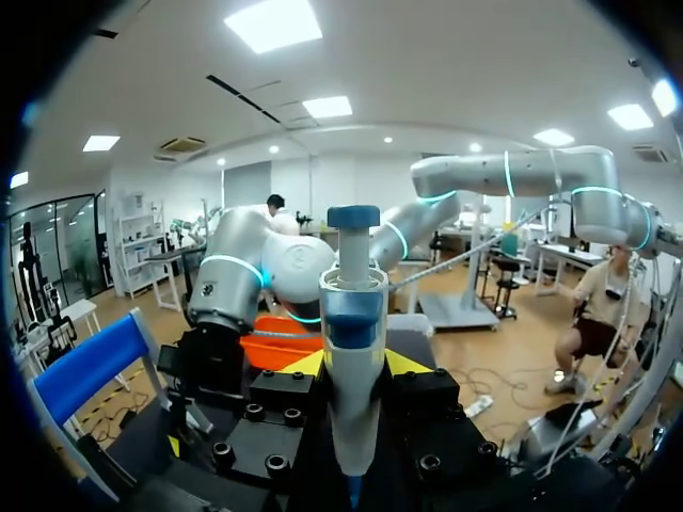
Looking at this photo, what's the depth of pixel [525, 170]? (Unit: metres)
Around 0.308 m.

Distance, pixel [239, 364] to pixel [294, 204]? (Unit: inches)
Looks like 217.7 in.

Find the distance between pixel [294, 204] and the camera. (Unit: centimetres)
About 536.0 cm from the camera.

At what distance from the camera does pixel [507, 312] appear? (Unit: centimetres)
It's roughly 218.3 cm from the lens.

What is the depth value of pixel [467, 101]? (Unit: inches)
Close to 81.4 in.

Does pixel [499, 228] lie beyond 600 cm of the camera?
Nope.

